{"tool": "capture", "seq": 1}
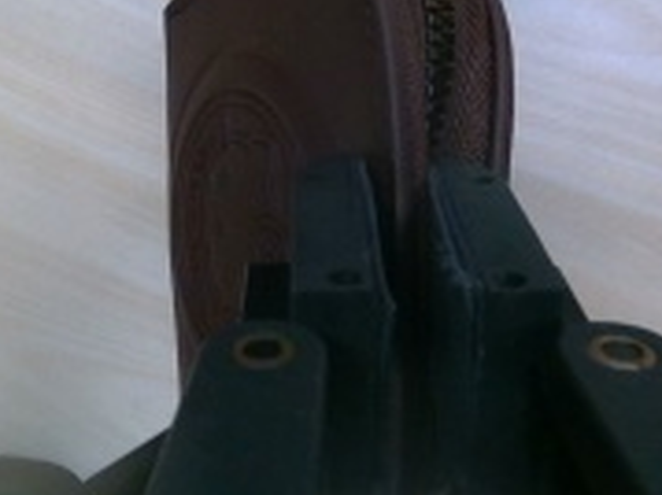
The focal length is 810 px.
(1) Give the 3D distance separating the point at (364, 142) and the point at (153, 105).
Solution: 0.15 metres
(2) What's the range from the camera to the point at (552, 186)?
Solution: 0.24 metres
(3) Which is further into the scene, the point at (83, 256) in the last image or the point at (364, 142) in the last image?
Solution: the point at (83, 256) in the last image
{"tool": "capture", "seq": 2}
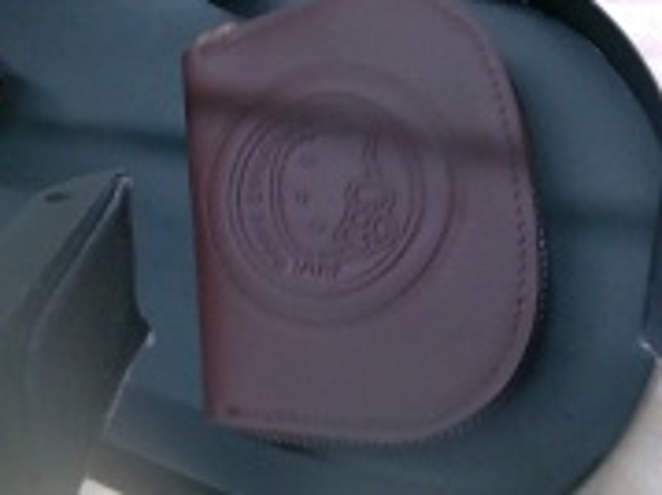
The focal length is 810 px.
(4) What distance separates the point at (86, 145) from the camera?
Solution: 0.26 metres
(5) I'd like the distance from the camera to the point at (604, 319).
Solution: 0.19 metres
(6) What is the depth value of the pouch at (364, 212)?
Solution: 0.19 metres
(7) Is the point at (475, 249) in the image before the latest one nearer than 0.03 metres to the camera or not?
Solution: no
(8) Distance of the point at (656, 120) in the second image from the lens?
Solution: 0.18 metres
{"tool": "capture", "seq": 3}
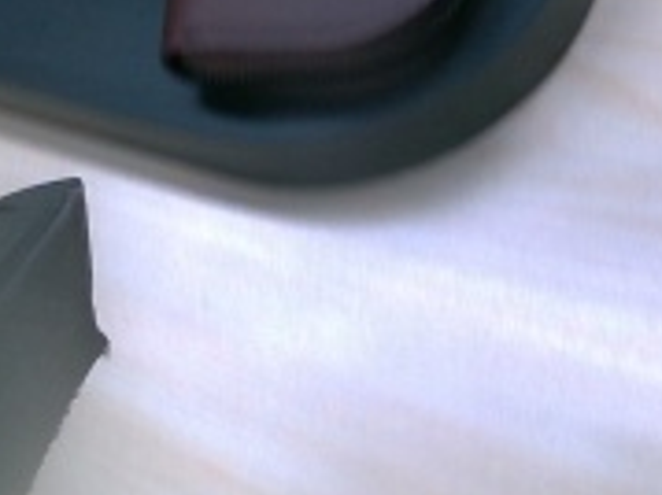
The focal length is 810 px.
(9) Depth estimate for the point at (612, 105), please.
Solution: 0.19 metres
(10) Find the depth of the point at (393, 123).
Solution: 0.18 metres
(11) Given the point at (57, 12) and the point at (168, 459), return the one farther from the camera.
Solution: the point at (57, 12)
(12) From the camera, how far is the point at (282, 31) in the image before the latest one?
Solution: 0.20 metres
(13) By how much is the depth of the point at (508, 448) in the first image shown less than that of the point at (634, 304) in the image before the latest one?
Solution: 0.10 metres
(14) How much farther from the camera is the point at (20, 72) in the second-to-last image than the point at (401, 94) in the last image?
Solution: 0.07 metres
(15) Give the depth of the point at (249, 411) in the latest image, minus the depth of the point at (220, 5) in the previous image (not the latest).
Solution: -0.05 metres
